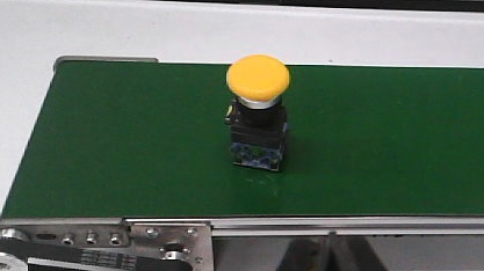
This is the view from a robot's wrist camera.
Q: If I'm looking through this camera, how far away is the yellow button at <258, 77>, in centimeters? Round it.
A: 33 centimeters
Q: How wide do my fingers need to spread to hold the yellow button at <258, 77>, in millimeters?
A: 37 millimeters
